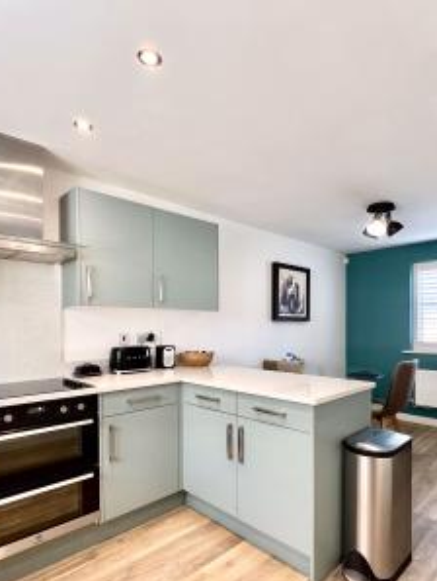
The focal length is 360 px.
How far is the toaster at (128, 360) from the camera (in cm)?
273.0
